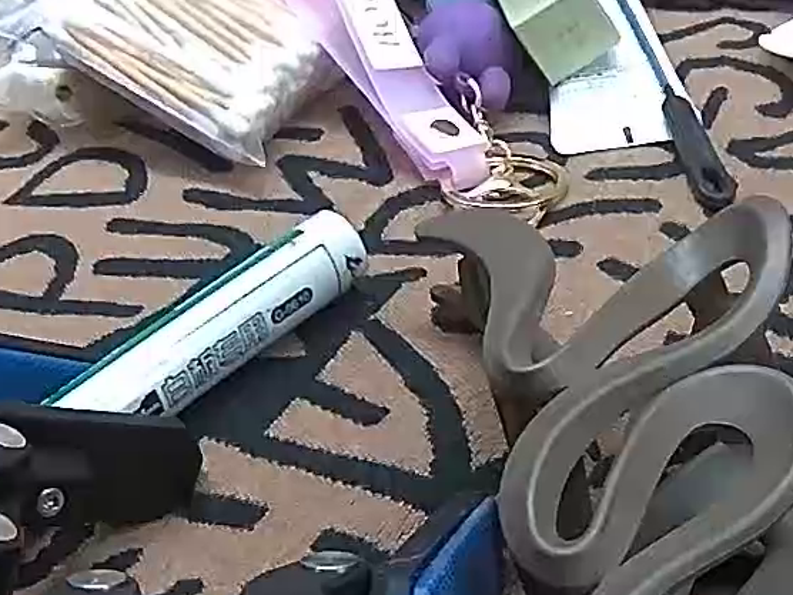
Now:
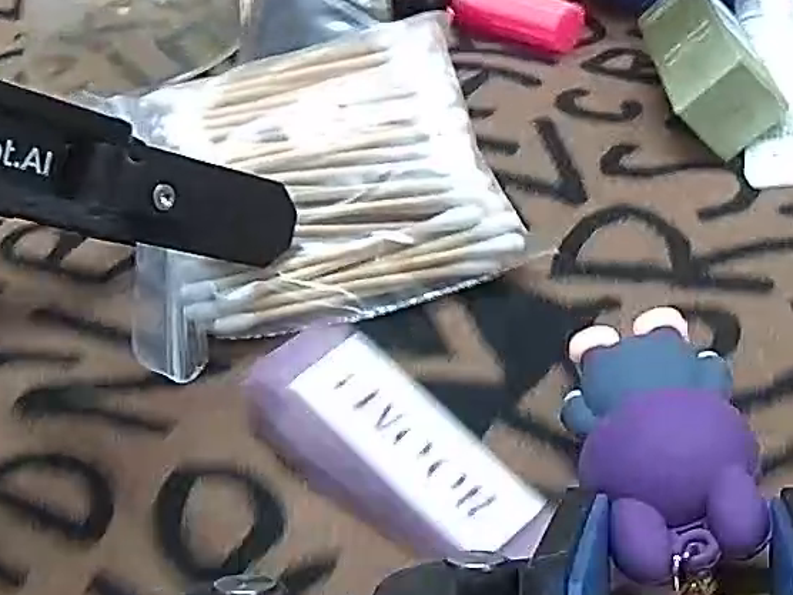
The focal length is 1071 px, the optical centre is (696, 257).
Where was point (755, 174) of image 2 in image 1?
[562, 143]
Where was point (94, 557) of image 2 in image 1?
out of view
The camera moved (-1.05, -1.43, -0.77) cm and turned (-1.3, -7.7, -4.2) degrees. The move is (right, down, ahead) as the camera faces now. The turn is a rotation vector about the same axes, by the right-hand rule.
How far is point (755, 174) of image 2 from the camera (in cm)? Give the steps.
In image 1: (562, 143)
Lens distortion: small
Without the rotation = (562, 143) rotated by (1.3, 7.7, 4.2) degrees = (716, 115)
Disparity in y = 115 − 174 = -59 px
Pixels from centre = 115 − 257 = -142 px
Depth = (focal length × move down − pixels from centre × move ahead) / disparity = (1071 × (-1.43) − (-142) × (-0.77)) / (-59) = (-1531.53 − 109.34) / (-59) = -1640.87 / (-59) = 27.8 cm
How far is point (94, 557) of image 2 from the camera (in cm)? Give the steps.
In image 1: out of view, so can't triangulate
Depth ≈ 16.9 cm
